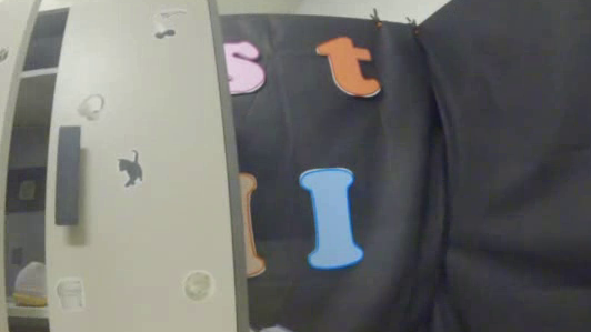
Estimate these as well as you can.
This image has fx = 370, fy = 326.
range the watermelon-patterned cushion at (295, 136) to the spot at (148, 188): No watermelon-patterned cushion visible
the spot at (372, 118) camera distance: 114.4 cm
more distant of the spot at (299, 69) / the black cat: The spot at (299, 69)
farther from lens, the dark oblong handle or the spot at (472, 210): The spot at (472, 210)
